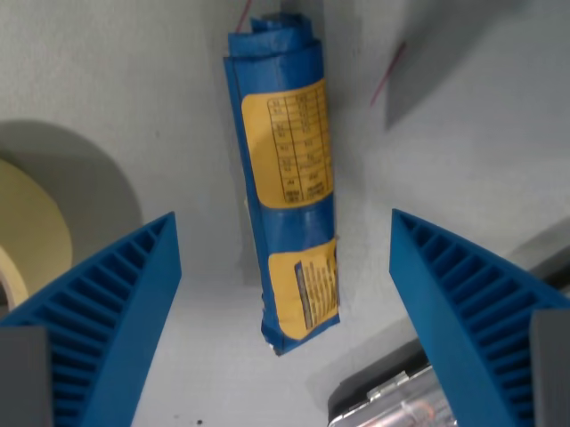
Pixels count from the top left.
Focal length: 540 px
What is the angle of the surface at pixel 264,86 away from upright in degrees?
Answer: 67
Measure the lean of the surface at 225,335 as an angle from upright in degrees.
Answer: 90
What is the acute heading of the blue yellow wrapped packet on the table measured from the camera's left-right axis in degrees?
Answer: 84
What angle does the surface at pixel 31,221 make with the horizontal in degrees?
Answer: 90
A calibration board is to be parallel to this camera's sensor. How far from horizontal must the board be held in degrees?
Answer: 25
